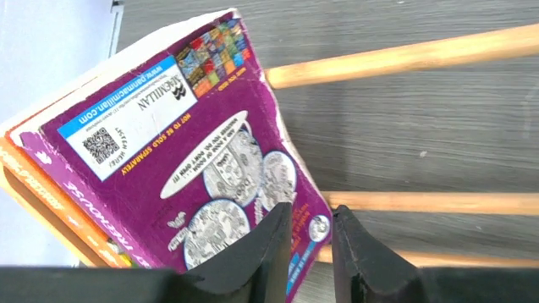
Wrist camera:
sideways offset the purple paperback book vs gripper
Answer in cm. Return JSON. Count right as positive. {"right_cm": -7.3}
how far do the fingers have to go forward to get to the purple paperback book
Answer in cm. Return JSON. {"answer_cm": 4.2}
